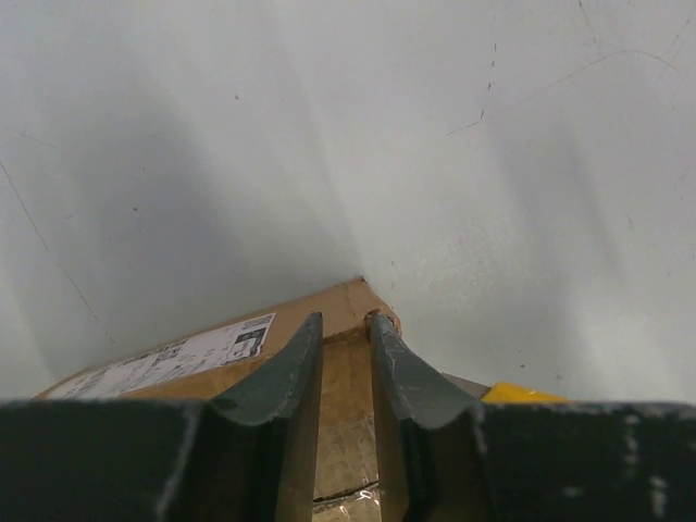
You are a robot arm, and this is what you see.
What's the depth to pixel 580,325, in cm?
28.3 centimeters
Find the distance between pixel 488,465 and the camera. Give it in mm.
34 millimeters
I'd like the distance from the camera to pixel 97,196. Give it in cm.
26.7 centimeters
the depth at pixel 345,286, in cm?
26.5 centimeters
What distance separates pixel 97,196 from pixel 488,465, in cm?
29.6 centimeters
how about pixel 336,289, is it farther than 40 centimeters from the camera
no
